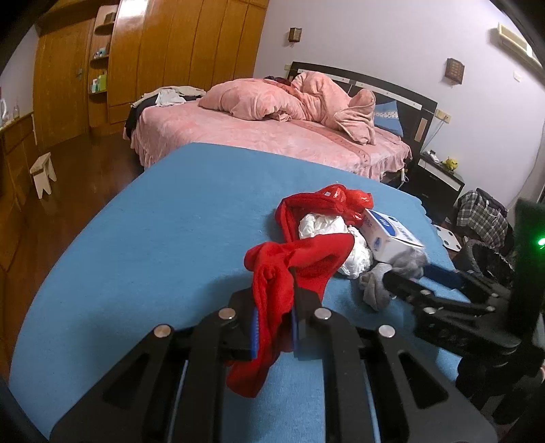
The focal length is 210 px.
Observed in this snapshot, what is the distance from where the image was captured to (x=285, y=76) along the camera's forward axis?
2.512 metres

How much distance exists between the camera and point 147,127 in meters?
0.944

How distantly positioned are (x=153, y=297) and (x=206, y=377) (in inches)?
5.71

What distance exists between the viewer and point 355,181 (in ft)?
1.409

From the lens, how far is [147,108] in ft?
3.352

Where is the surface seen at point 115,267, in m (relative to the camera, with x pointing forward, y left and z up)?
(0.167, 0.163, -0.045)

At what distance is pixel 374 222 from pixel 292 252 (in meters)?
0.157

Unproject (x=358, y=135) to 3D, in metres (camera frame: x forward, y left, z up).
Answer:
(0.986, -0.449, 0.475)

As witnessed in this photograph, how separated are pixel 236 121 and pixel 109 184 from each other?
1.157 meters

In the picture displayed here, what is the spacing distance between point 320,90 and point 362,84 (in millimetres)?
1238

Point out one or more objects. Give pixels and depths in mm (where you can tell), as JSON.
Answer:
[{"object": "small stool", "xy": [42, 172]}, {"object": "wooden wardrobe", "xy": [153, 58]}, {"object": "pink bed", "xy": [272, 136], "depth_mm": 735}, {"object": "red cloth", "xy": [272, 284], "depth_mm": 96}, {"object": "blue table", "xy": [153, 245], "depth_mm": 202}]

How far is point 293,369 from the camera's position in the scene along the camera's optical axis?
0.436 ft

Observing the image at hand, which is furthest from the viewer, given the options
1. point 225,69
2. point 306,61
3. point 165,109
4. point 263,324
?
point 225,69

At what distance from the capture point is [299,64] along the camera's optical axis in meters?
2.250

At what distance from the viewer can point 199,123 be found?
2.431 feet

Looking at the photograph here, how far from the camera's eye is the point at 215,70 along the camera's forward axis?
2453 mm

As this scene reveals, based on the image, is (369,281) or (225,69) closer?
(369,281)

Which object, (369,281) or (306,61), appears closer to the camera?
(369,281)
